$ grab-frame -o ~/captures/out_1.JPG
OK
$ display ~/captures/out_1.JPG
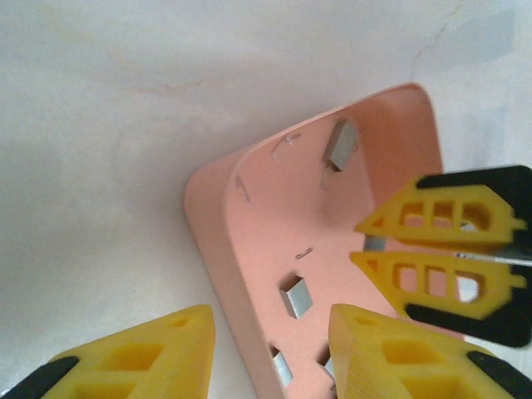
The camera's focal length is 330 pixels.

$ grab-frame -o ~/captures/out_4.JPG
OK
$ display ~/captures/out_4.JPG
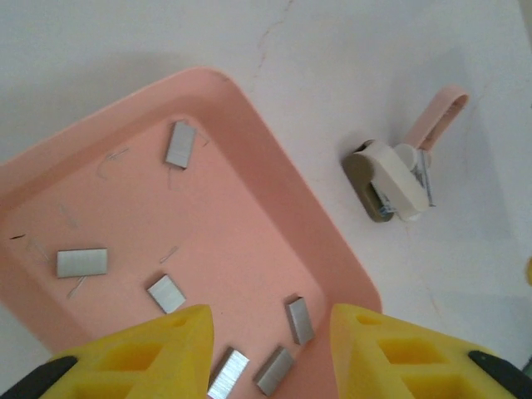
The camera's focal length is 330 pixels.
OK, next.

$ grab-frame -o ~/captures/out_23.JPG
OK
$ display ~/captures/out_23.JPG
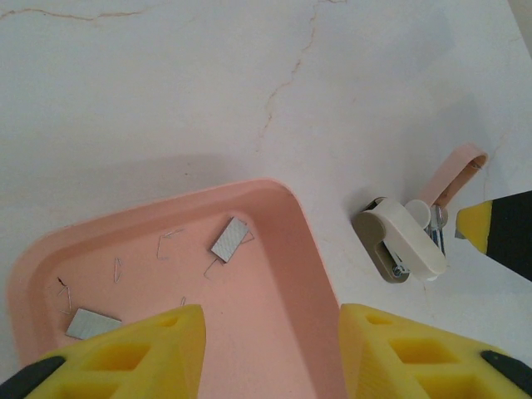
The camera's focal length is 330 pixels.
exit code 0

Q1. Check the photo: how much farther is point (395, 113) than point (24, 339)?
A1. 7.0 inches

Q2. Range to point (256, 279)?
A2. 7.8 inches

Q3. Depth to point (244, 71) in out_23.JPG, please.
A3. 9.4 inches

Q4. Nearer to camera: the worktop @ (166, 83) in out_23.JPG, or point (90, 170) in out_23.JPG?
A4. point (90, 170) in out_23.JPG

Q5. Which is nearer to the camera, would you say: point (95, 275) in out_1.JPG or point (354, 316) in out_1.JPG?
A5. point (354, 316) in out_1.JPG

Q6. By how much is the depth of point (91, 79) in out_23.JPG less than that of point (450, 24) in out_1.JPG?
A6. 3.0 inches

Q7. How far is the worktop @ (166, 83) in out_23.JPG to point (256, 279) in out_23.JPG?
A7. 5.3 inches

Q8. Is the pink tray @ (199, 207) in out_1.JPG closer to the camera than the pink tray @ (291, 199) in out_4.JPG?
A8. yes

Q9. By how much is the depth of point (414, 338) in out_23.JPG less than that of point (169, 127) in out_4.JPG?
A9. 4.6 inches

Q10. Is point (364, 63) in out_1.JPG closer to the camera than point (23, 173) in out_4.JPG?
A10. no

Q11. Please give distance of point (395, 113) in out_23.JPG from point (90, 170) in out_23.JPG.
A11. 10.7 inches

